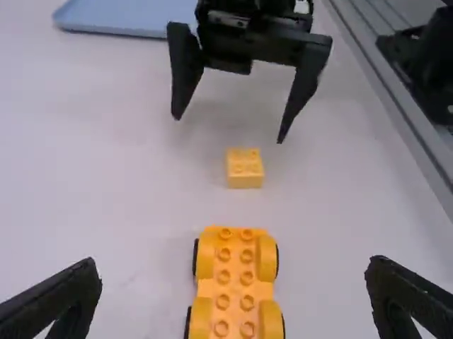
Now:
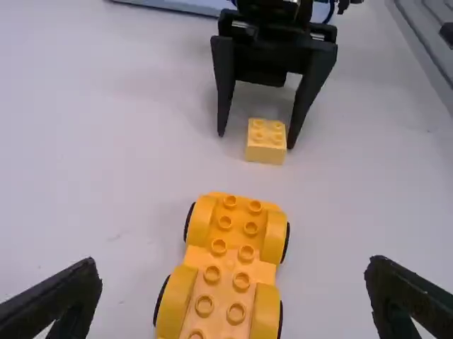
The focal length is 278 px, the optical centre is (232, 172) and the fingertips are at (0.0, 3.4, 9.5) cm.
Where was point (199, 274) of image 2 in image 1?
[213, 302]
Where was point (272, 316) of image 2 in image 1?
[277, 326]
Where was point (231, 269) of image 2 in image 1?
[237, 293]
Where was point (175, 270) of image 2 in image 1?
[194, 302]
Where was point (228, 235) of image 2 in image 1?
[229, 264]
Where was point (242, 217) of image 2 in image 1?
[238, 246]
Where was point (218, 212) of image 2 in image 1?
[218, 245]
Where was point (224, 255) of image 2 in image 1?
[230, 282]
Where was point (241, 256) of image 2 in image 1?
[243, 281]
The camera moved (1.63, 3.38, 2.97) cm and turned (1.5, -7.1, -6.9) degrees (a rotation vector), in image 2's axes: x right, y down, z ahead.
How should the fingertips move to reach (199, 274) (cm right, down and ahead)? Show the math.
Same point in image 1: (213, 302)
Lens distortion: small
With the camera's turn undone = (213, 302) rotated by (-1.5, 7.1, 6.9) degrees = (231, 309)
Shift in y = 309 − 274 = 35 px
Pixels from centre = 309 − 172 = 137 px
Depth = (focal length × move down − pixels from centre × move ahead) / shift = (278 × 3.38 − 137 × 2.97) / 35 = (939.64 − 406.89) / 35 = 532.75 / 35 = 15.2 cm
Right of the camera = (x − centre x) × depth / focal length = (199 − 232) × 15.2 / 278 = -1.8 cm
Down from the camera = (y − centre y) × depth / focal length = (274 − 172) × 15.2 / 278 = 5.6 cm
From the fingertips = (right, down, depth) − fingertips = (-1.8, 5.6, 15.2) − (0.0, 3.4, 9.5) = (-1.8, 2.2, 5.7) cm
Between the fingers? no
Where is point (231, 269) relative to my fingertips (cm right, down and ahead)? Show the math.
Same point in image 1: (237, 293)
Lens distortion: small
With the camera's turn undone = (237, 293) rotated by (-1.5, 7.1, 6.9) degrees = (257, 304)
Shift in y = 304 − 269 = 35 px
Pixels from centre = 304 − 172 = 132 px
Depth = (focal length × move down − pixels from centre × move ahead) / shift = (278 × 3.38 − 132 × 2.97) / 35 = (939.64 − 392.04) / 35 = 547.6 / 35 = 15.6 cm
Right of the camera = (x − centre x) × depth / focal length = (231 − 232) × 15.6 / 278 = -0.1 cm
Down from the camera = (y − centre y) × depth / focal length = (269 − 172) × 15.6 / 278 = 5.4 cm
From the fingertips = (right, down, depth) − fingertips = (-0.1, 5.4, 15.6) − (0.0, 3.4, 9.5) = (-0.1, 2.0, 6.1) cm
Between the fingers? no
